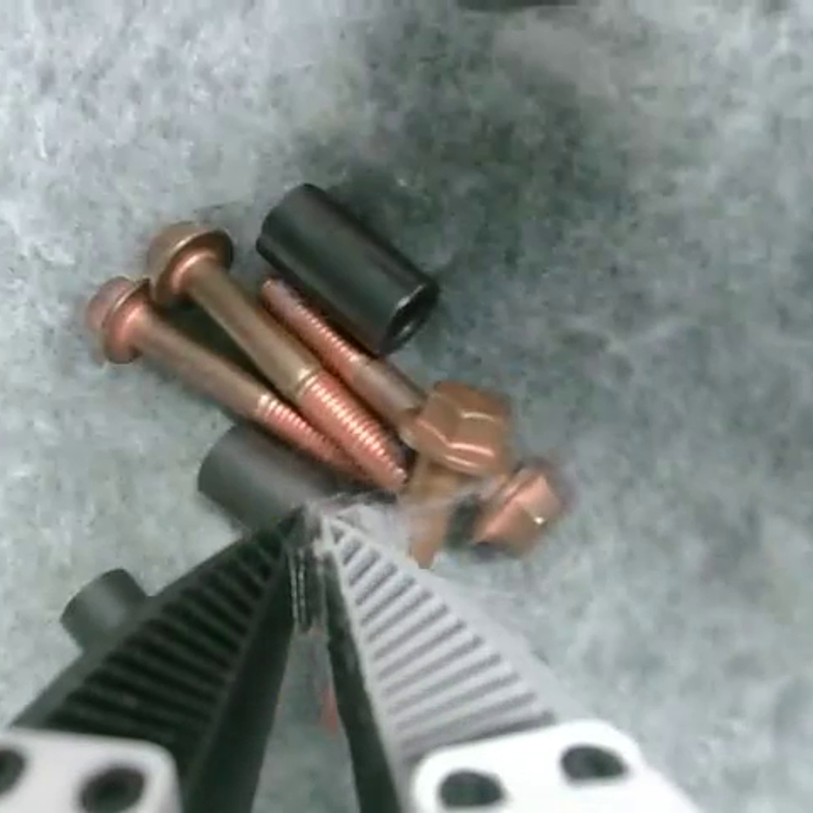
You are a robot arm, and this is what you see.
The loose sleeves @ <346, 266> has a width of 2 centimetres.
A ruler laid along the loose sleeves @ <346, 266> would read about 4 centimetres.
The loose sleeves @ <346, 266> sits 14 centimetres from the camera.
